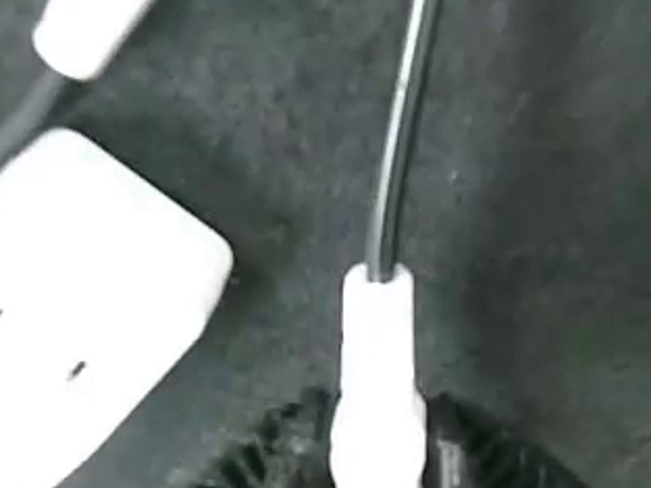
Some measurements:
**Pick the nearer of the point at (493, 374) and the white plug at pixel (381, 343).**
That would be the white plug at pixel (381, 343).

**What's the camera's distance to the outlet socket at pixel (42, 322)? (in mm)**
Looks like 122 mm.

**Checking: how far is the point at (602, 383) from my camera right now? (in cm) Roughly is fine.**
14 cm, roughly.

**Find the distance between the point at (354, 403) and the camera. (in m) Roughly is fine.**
Maybe 0.12 m.

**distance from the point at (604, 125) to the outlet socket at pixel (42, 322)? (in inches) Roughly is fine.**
That's roughly 3 in.

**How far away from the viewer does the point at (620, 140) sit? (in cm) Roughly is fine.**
Close to 12 cm.

